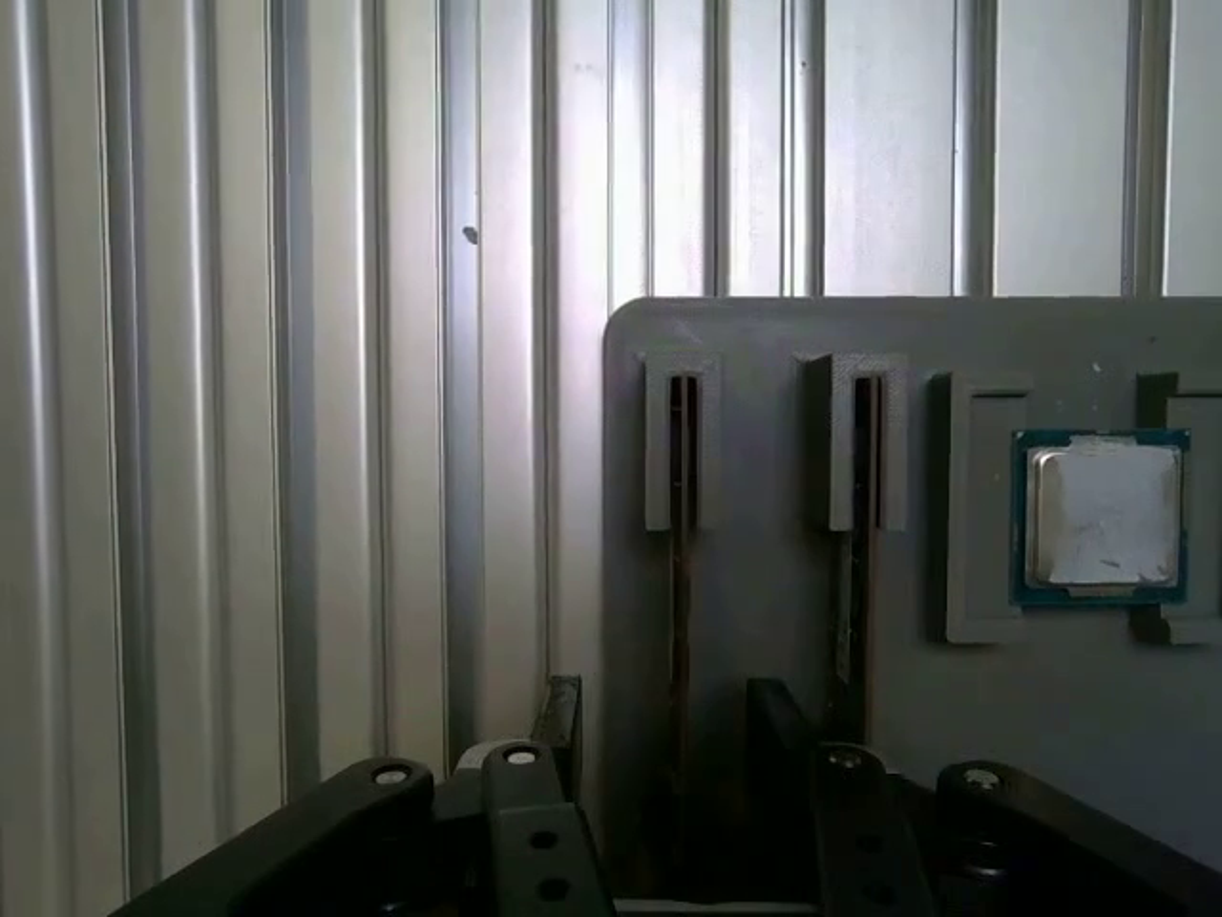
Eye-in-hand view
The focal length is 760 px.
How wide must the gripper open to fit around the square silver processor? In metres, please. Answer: 0.032 m
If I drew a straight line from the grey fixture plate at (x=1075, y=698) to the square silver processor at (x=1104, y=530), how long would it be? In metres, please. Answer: 0.041 m
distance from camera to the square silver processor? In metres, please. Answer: 0.156 m
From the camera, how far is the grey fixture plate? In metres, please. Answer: 0.169 m
